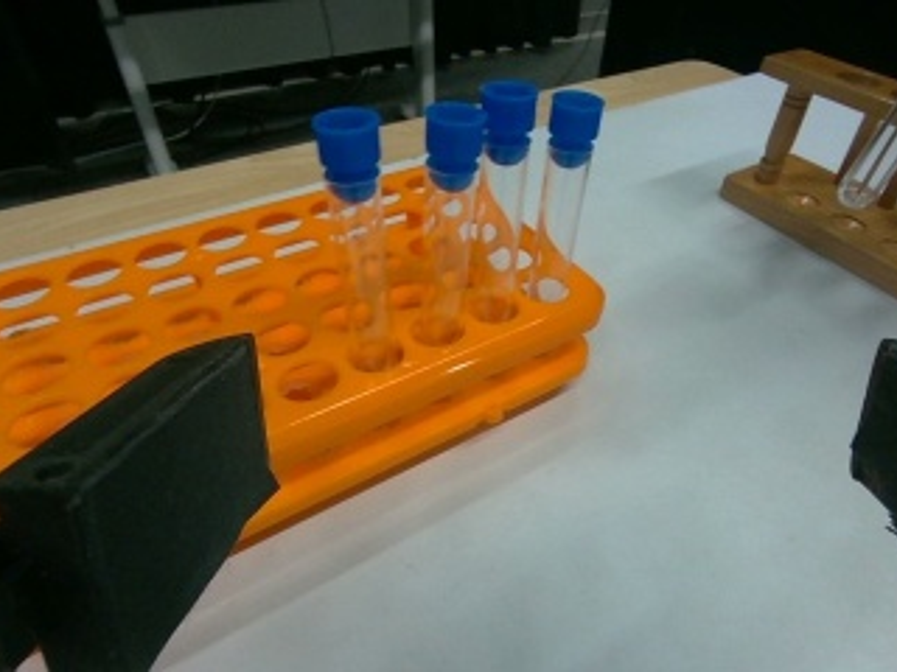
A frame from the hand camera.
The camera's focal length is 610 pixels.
**Question:** Width of the blue cap at 455,119 please. [mm] Reply in plain English.
**Answer:** Around 14 millimeters across.

**Question:** Estimate the true distance between the orange rack at 32,334 and the blue cap at 455,119. [mm] Reply in plain English.
**Answer:** Around 153 millimeters, point to point.

**Question:** The blue cap at 455,119, length end to end? [mm] Reply in plain English.
**Answer:** Around 23 millimeters, longest side.

**Question:** which of the orange rack at 32,334 and the blue cap at 455,119 does the camera see from farther away
Reply in plain English.
**Answer:** The orange rack, it's more distant.

